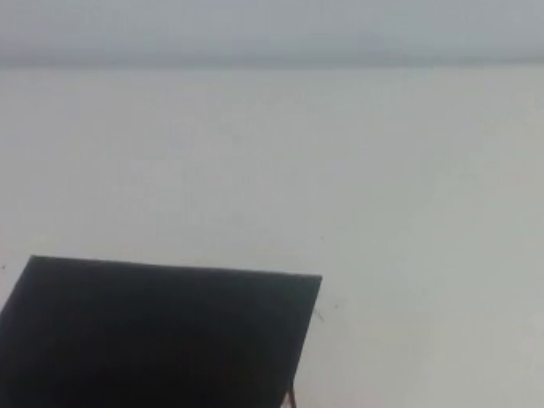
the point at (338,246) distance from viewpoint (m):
0.607
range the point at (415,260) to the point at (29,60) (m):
0.461
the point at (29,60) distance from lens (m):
0.891
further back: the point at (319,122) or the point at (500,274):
point at (319,122)
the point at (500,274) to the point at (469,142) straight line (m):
0.158
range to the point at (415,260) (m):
0.582
